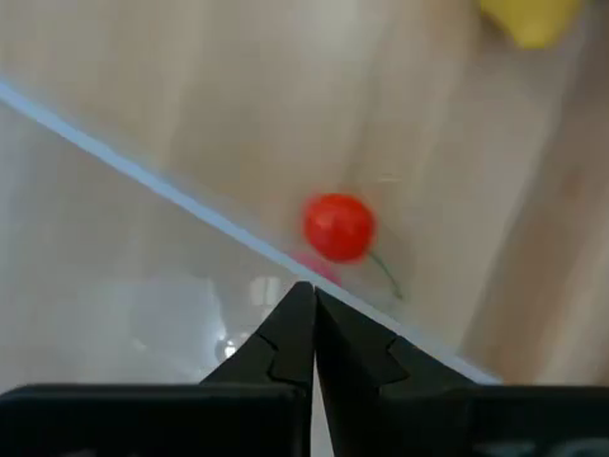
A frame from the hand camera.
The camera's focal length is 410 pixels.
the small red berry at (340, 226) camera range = 0.146m.
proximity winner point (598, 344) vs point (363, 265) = Point (363, 265).
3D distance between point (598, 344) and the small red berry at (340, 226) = 0.133m.
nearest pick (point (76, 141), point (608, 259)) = Point (76, 141).
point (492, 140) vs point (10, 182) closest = Point (10, 182).
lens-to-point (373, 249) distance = 0.156m.
